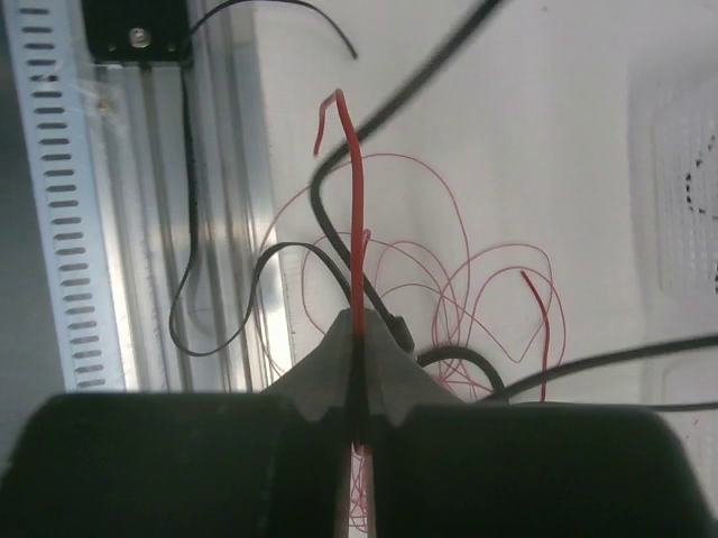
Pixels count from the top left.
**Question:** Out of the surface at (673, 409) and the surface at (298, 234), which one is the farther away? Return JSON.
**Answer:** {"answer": "surface at (673, 409)"}

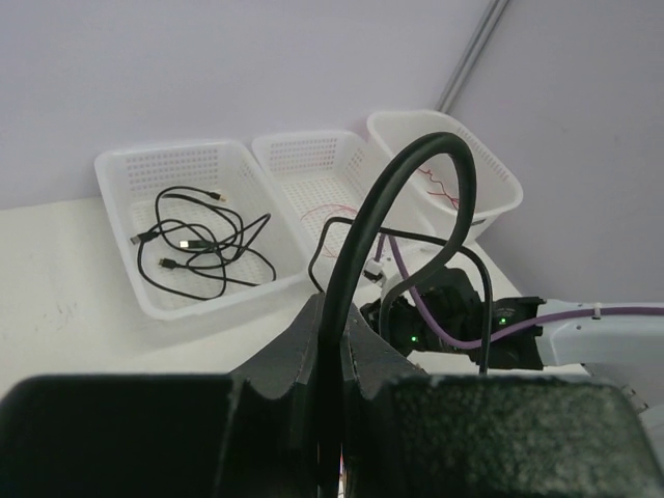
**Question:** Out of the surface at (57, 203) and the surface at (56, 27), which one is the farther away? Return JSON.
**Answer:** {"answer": "surface at (57, 203)"}

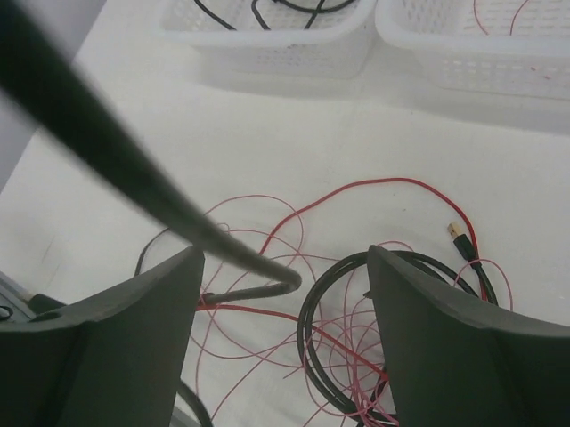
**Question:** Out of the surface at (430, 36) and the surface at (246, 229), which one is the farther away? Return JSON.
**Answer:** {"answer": "surface at (246, 229)"}

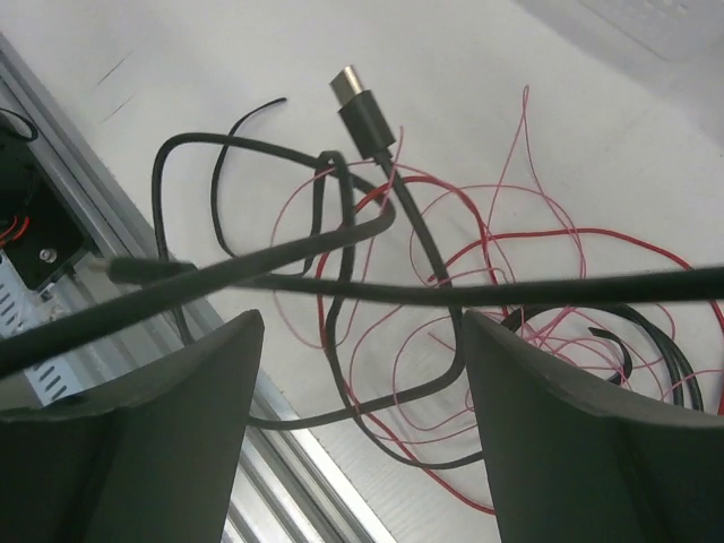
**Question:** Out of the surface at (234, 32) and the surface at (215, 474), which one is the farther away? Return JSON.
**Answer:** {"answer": "surface at (234, 32)"}

